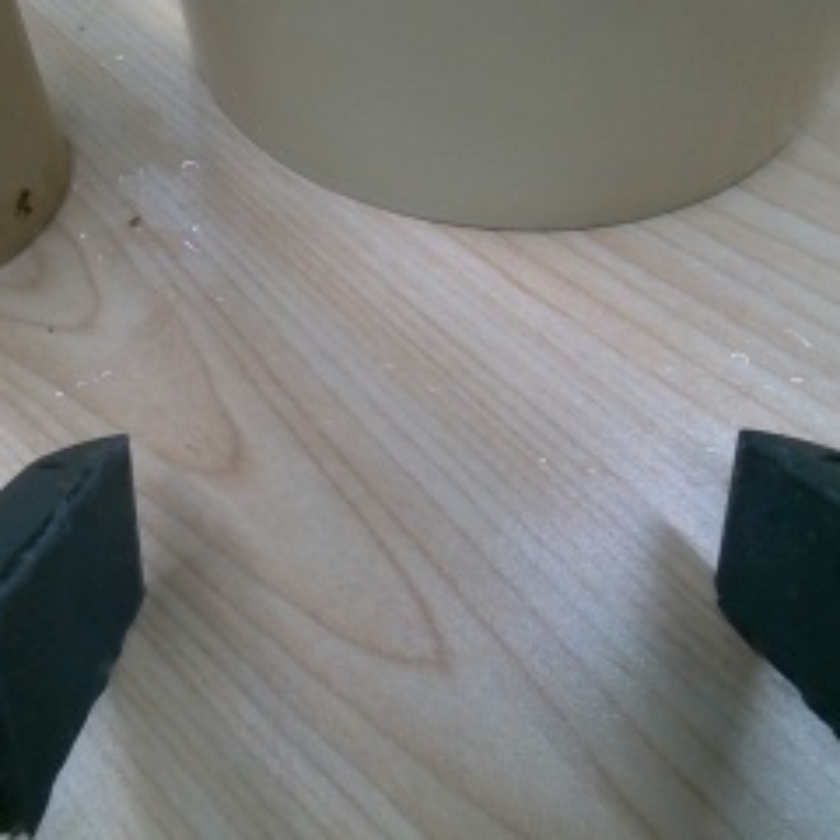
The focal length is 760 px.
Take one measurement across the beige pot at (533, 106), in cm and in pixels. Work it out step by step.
True size: about 10.5 cm
Edges: (225, 115), (810, 115)
Apparent size = 810 - 225 = 585 px
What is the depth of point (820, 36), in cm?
11.2
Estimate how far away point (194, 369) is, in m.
0.119
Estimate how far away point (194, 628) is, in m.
0.100
